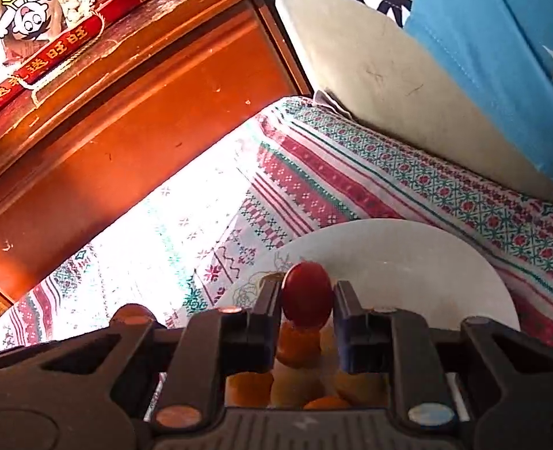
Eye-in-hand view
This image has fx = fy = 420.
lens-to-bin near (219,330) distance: Not in the image.
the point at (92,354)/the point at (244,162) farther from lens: The point at (244,162).
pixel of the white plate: (426,258)
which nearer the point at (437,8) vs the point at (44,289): The point at (437,8).
